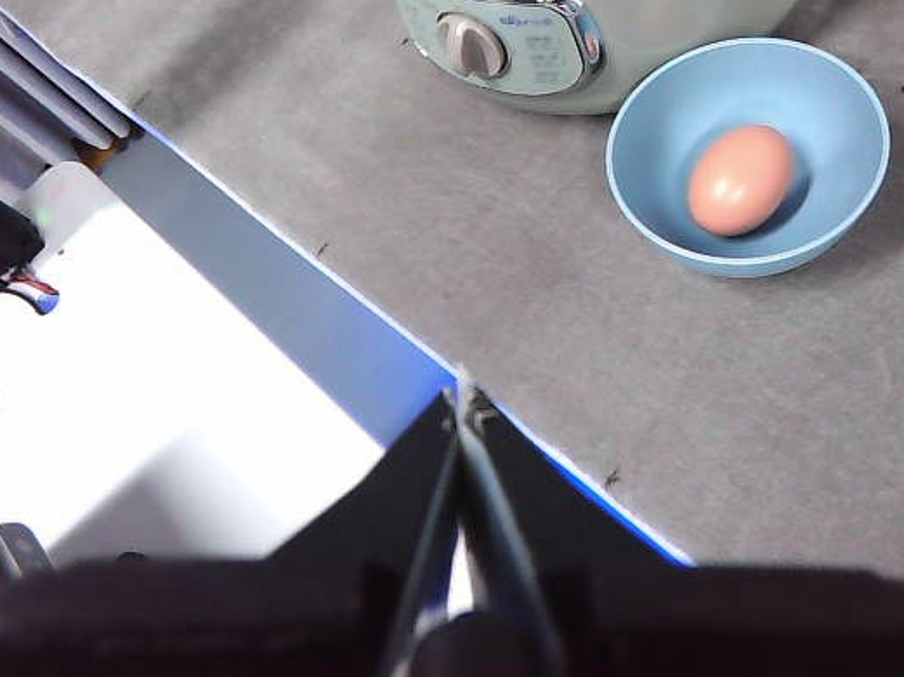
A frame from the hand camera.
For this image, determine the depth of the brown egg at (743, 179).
~364 mm.
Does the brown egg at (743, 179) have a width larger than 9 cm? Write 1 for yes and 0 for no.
0
